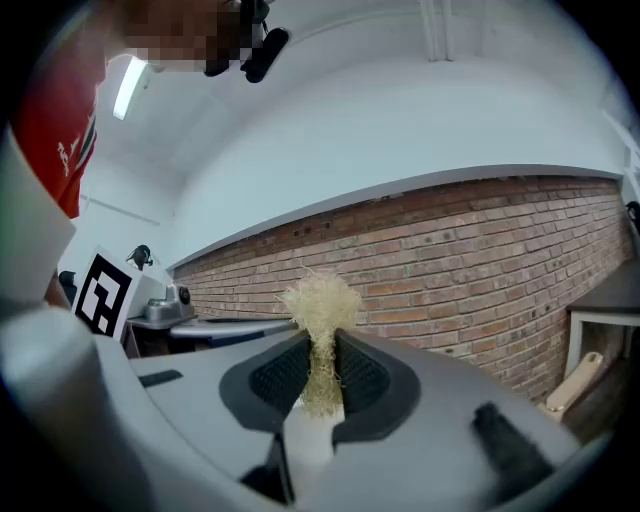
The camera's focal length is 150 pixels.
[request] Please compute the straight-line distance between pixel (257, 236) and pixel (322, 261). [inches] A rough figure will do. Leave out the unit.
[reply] 22
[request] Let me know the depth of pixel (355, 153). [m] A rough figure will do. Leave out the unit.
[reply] 0.65
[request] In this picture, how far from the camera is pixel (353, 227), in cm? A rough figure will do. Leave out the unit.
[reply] 73
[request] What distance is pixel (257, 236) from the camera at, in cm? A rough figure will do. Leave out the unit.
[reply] 101
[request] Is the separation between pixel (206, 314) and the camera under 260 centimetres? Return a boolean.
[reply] True
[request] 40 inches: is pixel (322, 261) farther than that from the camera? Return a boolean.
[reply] False
